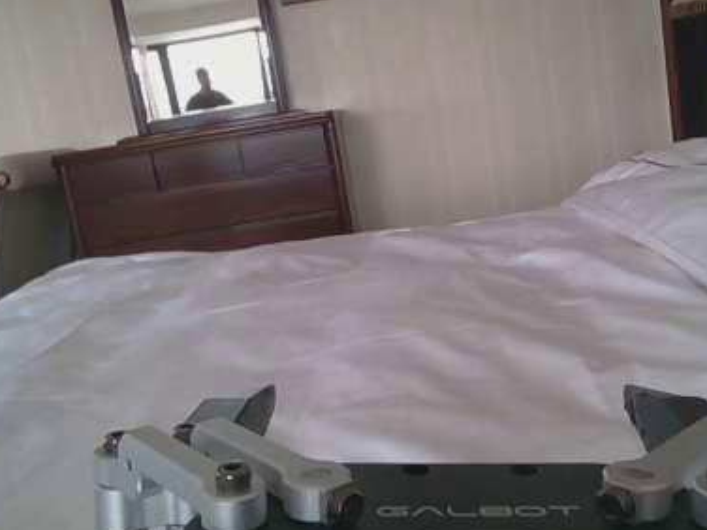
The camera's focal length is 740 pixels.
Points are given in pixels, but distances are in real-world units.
The distance separating point 126,94 and point 356,418 is roughly three hundred eighteen centimetres.
Point 59,128 sits three hundred fifty-four centimetres from the camera.
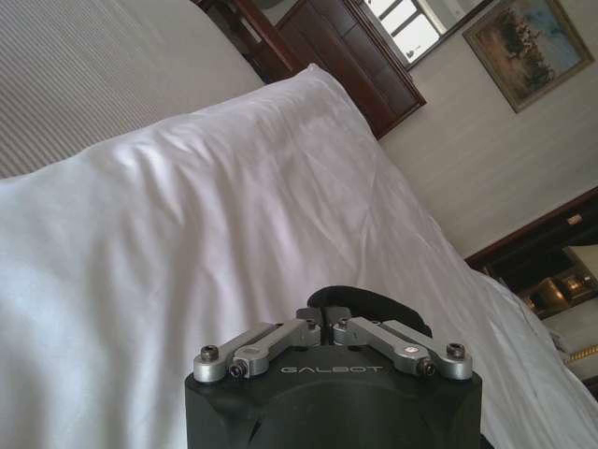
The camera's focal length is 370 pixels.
The distance separating point 542,106 and point 81,398 is roughly three hundred sixty-nine centimetres.
Point 542,106 sits three hundred one centimetres from the camera.
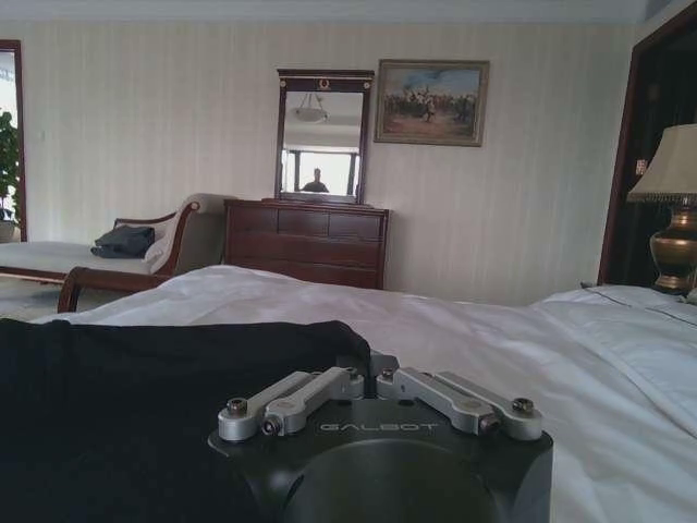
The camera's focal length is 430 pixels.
The distance separating point 325,173 and point 216,230 is roughly ninety-four centimetres.
Point 517,168 sits three hundred fourteen centimetres from the camera.
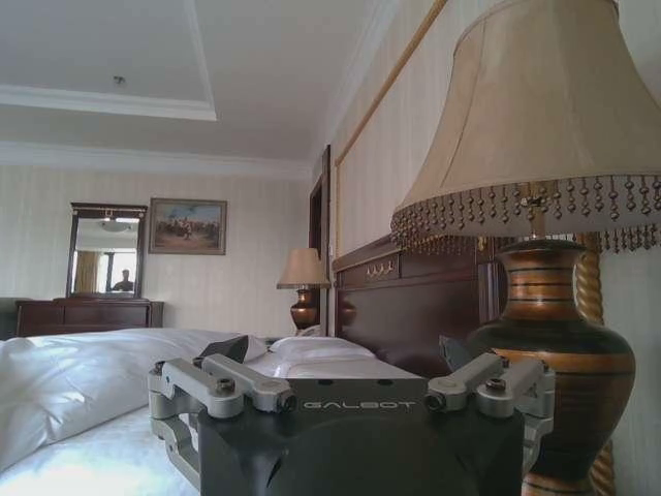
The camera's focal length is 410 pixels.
The distance separating the table lamp at 547,311 and point 355,190 is roughly two hundred eleven centimetres.
The table lamp at 547,311 sits fifty-five centimetres from the camera.
